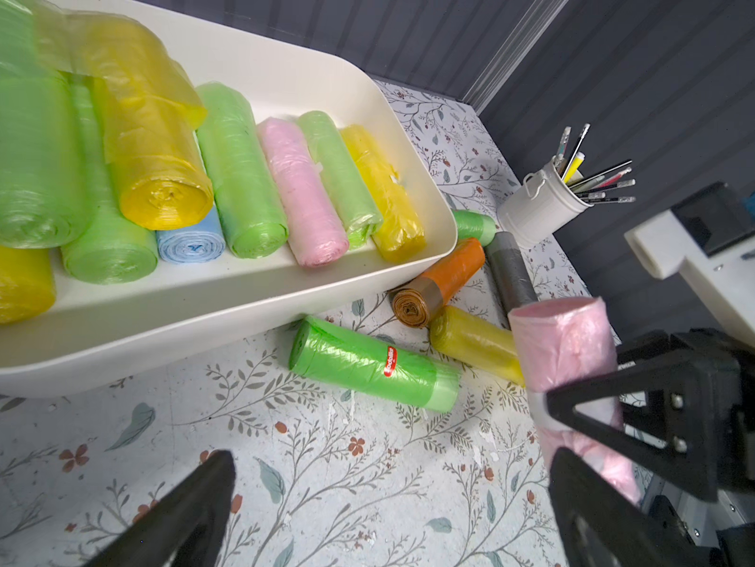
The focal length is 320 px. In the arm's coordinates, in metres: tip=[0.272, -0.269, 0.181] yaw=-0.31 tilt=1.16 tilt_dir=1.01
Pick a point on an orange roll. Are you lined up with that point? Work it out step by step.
Orange roll: pixel (442, 282)
Where the gripper would land if lowered vertically: (264, 500)
Error right in the image ≈ 0.131 m
Error up in the image ≈ 0.183 m
Image right, in the arm's axes = (cos(yaw), sin(yaw)) = (cos(-0.31), sin(-0.31)) = (0.952, -0.305)
Image up, in the arm's axes = (-sin(yaw), cos(yaw)) = (0.305, 0.952)
Move = error right * image right + error up * image up = 0.131 * (0.952, -0.305) + 0.183 * (0.305, 0.952) = (0.181, 0.134) m
New position = tip + move = (0.272, -0.269) + (0.181, 0.134) = (0.453, -0.135) m
Distance to move = sqrt(0.181^2 + 0.134^2) = 0.225 m
Lined up (within 0.02 m)? 0.225 >= 0.02, so no
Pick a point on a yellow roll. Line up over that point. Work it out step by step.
Yellow roll: pixel (472, 341)
Where the gripper would land if lowered vertically: (264, 500)
Error right in the image ≈ 0.165 m
Error up in the image ≈ 0.130 m
Image right, in the arm's axes = (cos(yaw), sin(yaw)) = (cos(-0.31), sin(-0.31)) = (0.952, -0.305)
Image up, in the arm's axes = (-sin(yaw), cos(yaw)) = (0.305, 0.952)
Move = error right * image right + error up * image up = 0.165 * (0.952, -0.305) + 0.130 * (0.305, 0.952) = (0.197, 0.073) m
New position = tip + move = (0.272, -0.269) + (0.197, 0.073) = (0.469, -0.196) m
Distance to move = sqrt(0.197^2 + 0.073^2) = 0.210 m
Already lined up (within 0.02 m)? 0.210 >= 0.02, so no
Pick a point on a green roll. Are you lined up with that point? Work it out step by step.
Green roll: pixel (374, 366)
Where the gripper would land if lowered vertically: (264, 500)
Error right in the image ≈ 0.057 m
Error up in the image ≈ 0.084 m
Image right, in the arm's axes = (cos(yaw), sin(yaw)) = (cos(-0.31), sin(-0.31)) = (0.952, -0.305)
Image up, in the arm's axes = (-sin(yaw), cos(yaw)) = (0.305, 0.952)
Move = error right * image right + error up * image up = 0.057 * (0.952, -0.305) + 0.084 * (0.305, 0.952) = (0.080, 0.063) m
New position = tip + move = (0.272, -0.269) + (0.080, 0.063) = (0.352, -0.206) m
Distance to move = sqrt(0.080^2 + 0.063^2) = 0.102 m
Lined up (within 0.02 m)? 0.102 >= 0.02, so no
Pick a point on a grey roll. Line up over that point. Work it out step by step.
Grey roll: pixel (509, 272)
Where the gripper would land if lowered vertically: (264, 500)
Error right in the image ≈ 0.259 m
Error up in the image ≈ 0.251 m
Image right, in the arm's axes = (cos(yaw), sin(yaw)) = (cos(-0.31), sin(-0.31)) = (0.952, -0.305)
Image up, in the arm's axes = (-sin(yaw), cos(yaw)) = (0.305, 0.952)
Move = error right * image right + error up * image up = 0.259 * (0.952, -0.305) + 0.251 * (0.305, 0.952) = (0.323, 0.160) m
New position = tip + move = (0.272, -0.269) + (0.323, 0.160) = (0.595, -0.109) m
Distance to move = sqrt(0.323^2 + 0.160^2) = 0.360 m
Already lined up (within 0.02 m)? 0.360 >= 0.02, so no
